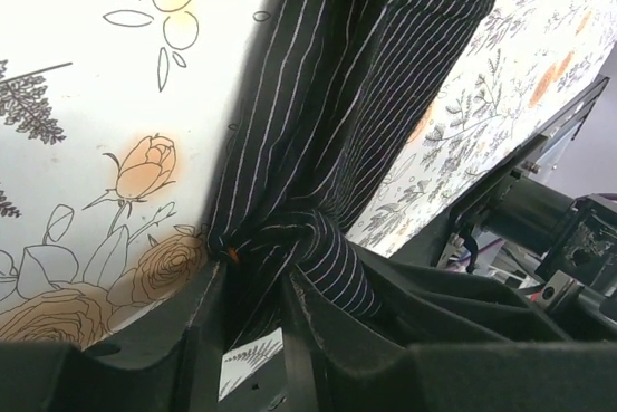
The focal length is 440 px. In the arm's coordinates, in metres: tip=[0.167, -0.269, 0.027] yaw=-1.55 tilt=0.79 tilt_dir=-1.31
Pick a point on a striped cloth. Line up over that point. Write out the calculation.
Striped cloth: pixel (372, 27)
Spot straight below the gripper: (224, 248)
Gap right in the image ≈ 0.039 m
Gap up in the image ≈ 0.072 m
Image right, in the arm's axes = (cos(yaw), sin(yaw)) = (cos(-1.55), sin(-1.55)) = (0.021, -1.000)
Image up, in the arm's axes = (-sin(yaw), cos(yaw)) = (1.000, 0.021)
Move = gap right × image right + gap up × image up = 0.039 × (0.021, -1.000) + 0.072 × (1.000, 0.021) = (0.073, -0.037) m
Goal = tip + move = (0.167, -0.269) + (0.073, -0.037) = (0.240, -0.306) m
Length of the move = √(0.073² + (-0.037)²) = 0.082 m
Lined up before the move (within 0.02 m)? 0.082 ≥ 0.02, so no
